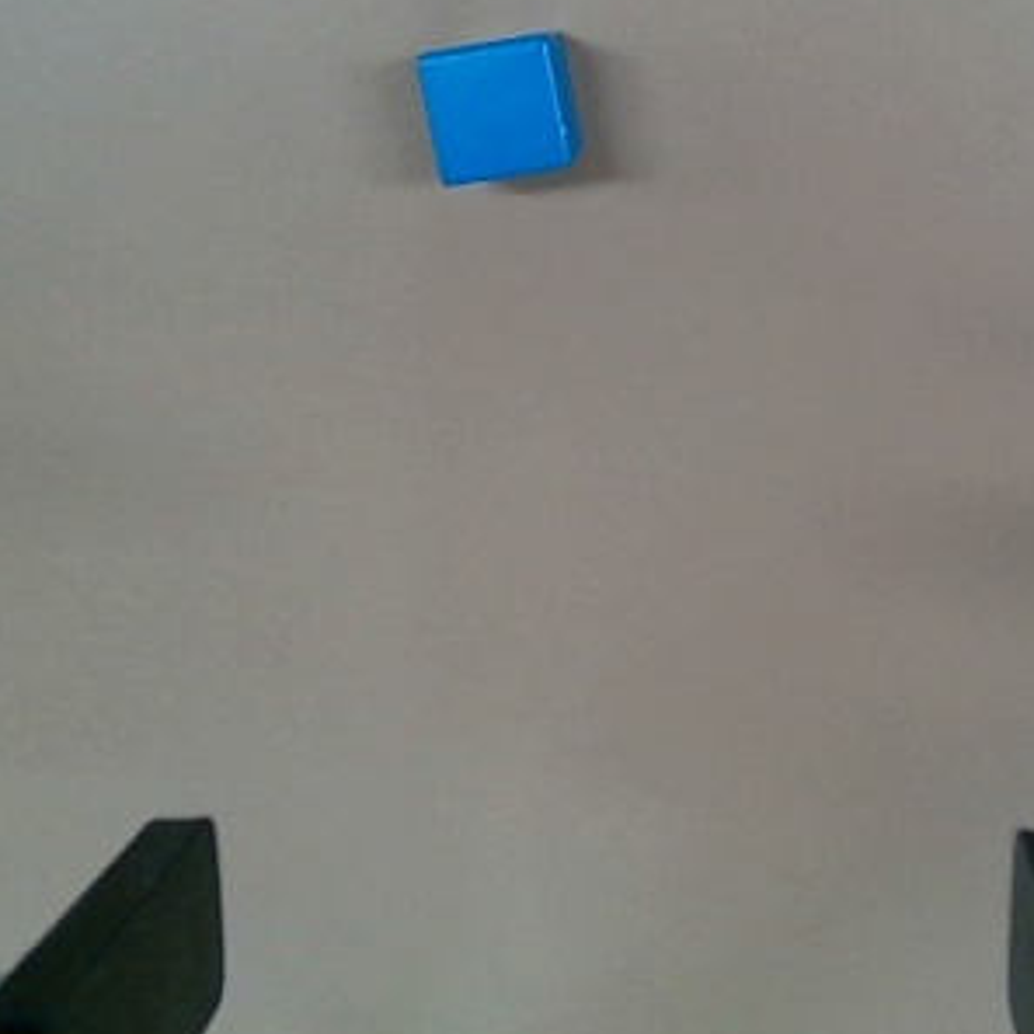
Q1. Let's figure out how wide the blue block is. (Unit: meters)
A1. About 0.056 meters.

